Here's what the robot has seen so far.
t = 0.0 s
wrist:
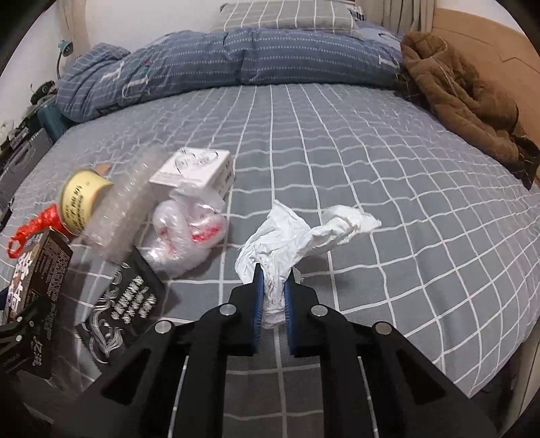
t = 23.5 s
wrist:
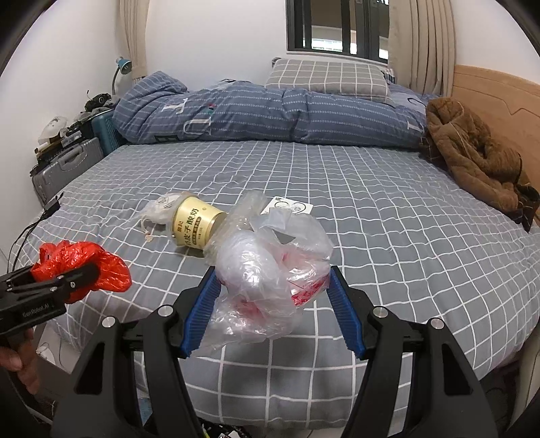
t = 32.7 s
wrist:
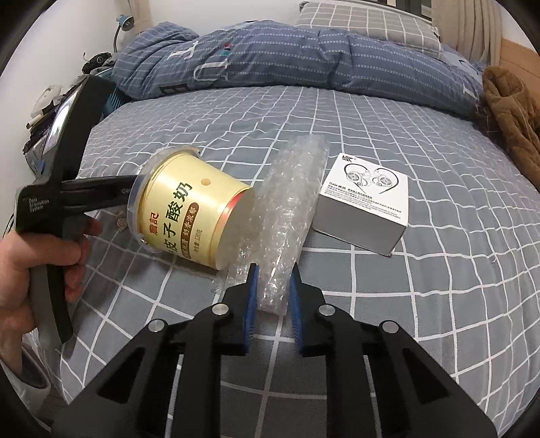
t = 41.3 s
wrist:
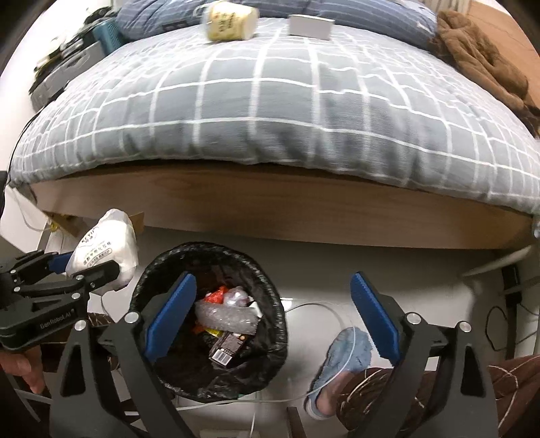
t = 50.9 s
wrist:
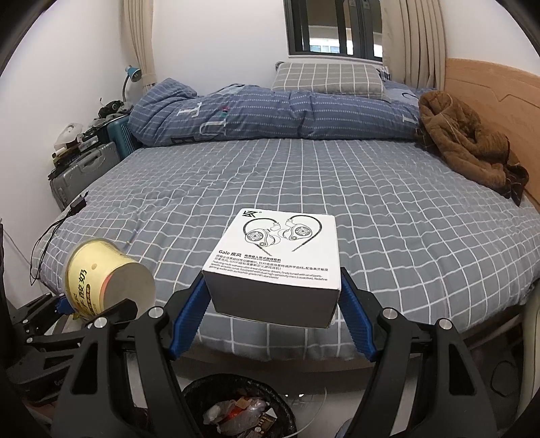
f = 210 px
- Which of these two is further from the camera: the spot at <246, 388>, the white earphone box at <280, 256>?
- In this photo, of the spot at <246, 388> and the white earphone box at <280, 256>, the more distant one is the spot at <246, 388>.
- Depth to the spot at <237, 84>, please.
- The camera sees the spot at <237, 84> at a depth of 939 mm.
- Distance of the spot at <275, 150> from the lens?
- The spot at <275, 150> lies at roughly 793 mm from the camera.
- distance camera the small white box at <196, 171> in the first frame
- The distance from the camera to the small white box at <196, 171> in the first frame comes out to 196 mm.
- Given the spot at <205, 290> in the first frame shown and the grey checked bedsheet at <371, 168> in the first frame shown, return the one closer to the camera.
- The nearer to the camera, of the spot at <205, 290> in the first frame shown and the grey checked bedsheet at <371, 168> in the first frame shown, is the spot at <205, 290> in the first frame shown.
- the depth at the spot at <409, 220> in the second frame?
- Seen from the camera, the spot at <409, 220> in the second frame lies at a depth of 365 mm.
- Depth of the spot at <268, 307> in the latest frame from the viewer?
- The spot at <268, 307> in the latest frame has a depth from the camera of 104 mm.
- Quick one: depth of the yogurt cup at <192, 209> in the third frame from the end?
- From the look of it, the yogurt cup at <192, 209> in the third frame from the end is 117 mm from the camera.
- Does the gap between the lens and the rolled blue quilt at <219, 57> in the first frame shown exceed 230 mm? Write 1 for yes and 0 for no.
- 1
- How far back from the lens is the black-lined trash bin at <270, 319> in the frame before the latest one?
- The scene depth at the black-lined trash bin at <270, 319> in the frame before the latest one is 310 mm.
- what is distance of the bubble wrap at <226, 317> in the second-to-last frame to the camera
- The range from the camera to the bubble wrap at <226, 317> in the second-to-last frame is 434 mm.
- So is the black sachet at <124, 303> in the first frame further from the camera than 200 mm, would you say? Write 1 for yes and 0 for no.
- 0
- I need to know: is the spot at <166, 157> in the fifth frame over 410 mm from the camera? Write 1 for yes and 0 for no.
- 1
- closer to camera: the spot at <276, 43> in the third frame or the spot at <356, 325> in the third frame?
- Looking at the spot at <276, 43> in the third frame and the spot at <356, 325> in the third frame, what sits nearer the lens is the spot at <356, 325> in the third frame.
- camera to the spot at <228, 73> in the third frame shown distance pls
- Measured from the camera, the spot at <228, 73> in the third frame shown is 564 mm away.
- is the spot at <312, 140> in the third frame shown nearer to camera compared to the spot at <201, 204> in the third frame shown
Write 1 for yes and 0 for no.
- 0
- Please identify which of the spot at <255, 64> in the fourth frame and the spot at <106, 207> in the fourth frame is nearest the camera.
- Between the spot at <255, 64> in the fourth frame and the spot at <106, 207> in the fourth frame, the one more in the foreground is the spot at <255, 64> in the fourth frame.
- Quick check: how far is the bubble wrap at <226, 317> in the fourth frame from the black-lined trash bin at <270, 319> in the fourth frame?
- Straight-line distance, the bubble wrap at <226, 317> in the fourth frame to the black-lined trash bin at <270, 319> in the fourth frame: 173 mm.
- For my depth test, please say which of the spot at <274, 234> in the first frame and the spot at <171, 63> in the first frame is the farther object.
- Measured from the camera, the farther of the spot at <274, 234> in the first frame and the spot at <171, 63> in the first frame is the spot at <171, 63> in the first frame.
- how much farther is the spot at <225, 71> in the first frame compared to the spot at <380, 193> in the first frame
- Relative to the spot at <380, 193> in the first frame, the spot at <225, 71> in the first frame is further back by 318 mm.
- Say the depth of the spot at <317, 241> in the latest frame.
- The spot at <317, 241> in the latest frame sits 120 mm from the camera.
